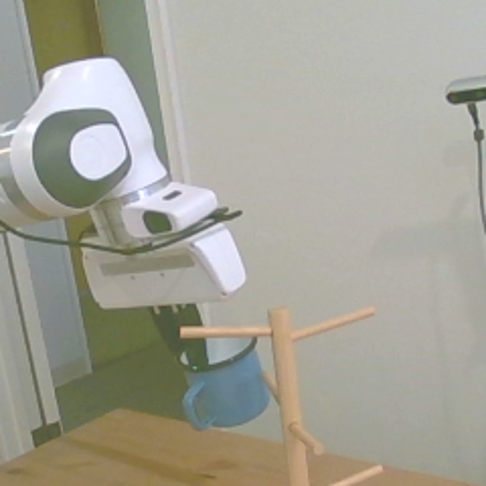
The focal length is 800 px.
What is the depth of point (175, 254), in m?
0.794
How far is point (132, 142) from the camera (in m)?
0.763
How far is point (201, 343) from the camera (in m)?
0.865
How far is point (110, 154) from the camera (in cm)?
71.5
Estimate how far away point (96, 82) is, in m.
0.739
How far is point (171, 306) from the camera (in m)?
0.840
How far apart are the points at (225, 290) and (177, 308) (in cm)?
8.2
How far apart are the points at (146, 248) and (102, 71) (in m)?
0.172
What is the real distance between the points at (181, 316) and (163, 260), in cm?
6.7
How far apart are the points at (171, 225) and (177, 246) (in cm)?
2.9
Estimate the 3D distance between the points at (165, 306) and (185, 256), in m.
0.081
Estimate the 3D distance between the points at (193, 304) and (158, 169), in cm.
14.6
